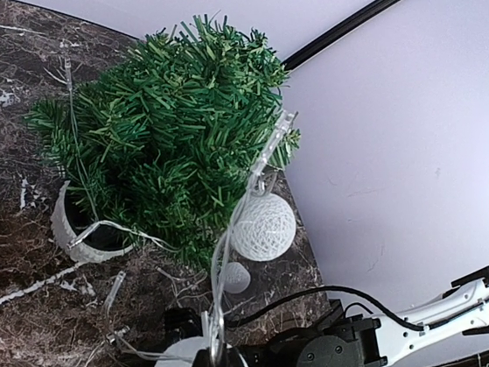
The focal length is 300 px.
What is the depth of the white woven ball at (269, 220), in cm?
21.2
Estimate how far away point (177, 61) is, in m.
0.170
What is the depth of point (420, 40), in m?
0.613
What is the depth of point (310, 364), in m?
0.211
